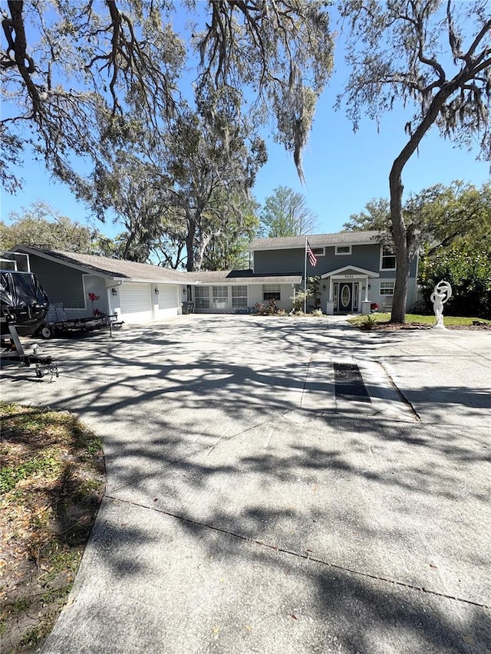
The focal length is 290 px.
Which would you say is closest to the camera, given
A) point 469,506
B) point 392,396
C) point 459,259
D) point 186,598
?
point 186,598

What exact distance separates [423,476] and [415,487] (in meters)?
0.21

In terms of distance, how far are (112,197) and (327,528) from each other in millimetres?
12827

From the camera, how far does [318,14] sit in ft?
21.5

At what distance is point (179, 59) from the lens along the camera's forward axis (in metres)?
7.98

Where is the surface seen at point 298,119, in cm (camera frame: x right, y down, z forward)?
(141, -557, 784)

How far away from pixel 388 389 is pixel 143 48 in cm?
1053

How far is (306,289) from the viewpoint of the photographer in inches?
794

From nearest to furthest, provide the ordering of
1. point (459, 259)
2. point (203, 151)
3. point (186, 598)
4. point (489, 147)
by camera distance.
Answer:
point (186, 598) < point (203, 151) < point (489, 147) < point (459, 259)

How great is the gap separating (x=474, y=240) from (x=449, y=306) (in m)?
7.46

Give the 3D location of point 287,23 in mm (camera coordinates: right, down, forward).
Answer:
(1010, -7338, 7035)

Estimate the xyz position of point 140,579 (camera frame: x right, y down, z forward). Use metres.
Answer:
(-0.62, 1.49, 1.71)

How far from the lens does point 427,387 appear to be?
4988mm

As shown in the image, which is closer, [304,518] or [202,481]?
[304,518]

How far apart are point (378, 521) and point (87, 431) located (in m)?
3.23

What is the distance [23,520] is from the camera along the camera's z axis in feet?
6.96

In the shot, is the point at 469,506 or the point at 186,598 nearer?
the point at 186,598

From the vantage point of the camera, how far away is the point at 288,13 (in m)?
6.93

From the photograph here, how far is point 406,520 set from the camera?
2.12 metres

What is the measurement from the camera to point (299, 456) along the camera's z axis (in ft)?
9.77

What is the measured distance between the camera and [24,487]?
2453mm

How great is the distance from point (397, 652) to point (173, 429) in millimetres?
2759

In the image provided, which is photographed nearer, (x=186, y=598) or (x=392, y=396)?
(x=186, y=598)
